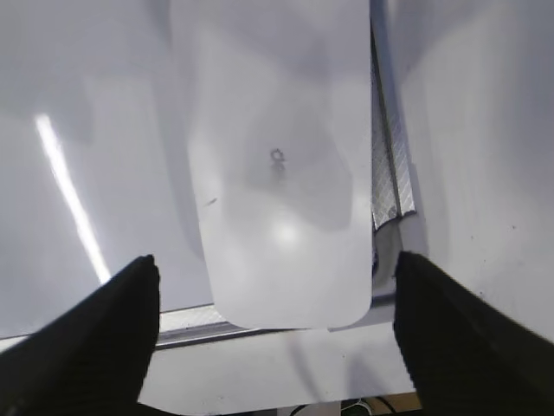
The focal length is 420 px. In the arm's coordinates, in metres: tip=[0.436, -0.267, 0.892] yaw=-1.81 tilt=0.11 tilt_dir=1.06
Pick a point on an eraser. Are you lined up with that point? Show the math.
Eraser: pixel (277, 156)
Spot straight below the gripper: (281, 232)
Gap right in the picture ≈ -0.003 m
Gap up in the picture ≈ 0.027 m
Picture right, in the arm's axes = (cos(yaw), sin(yaw)) = (cos(-1.81), sin(-1.81)) = (-0.237, -0.972)
Picture up, in the arm's axes = (-sin(yaw), cos(yaw)) = (0.972, -0.237)
Move = gap right * picture right + gap up * picture up = -0.003 * (-0.237, -0.972) + 0.027 * (0.972, -0.237) = (0.027, -0.003) m
New position = tip + move = (0.436, -0.267) + (0.027, -0.003) = (0.463, -0.270) m
Length of the move = sqrt(0.027^2 + (-0.003)^2) = 0.027 m
Lined up (within 0.02 m)? 0.027 >= 0.02, so no
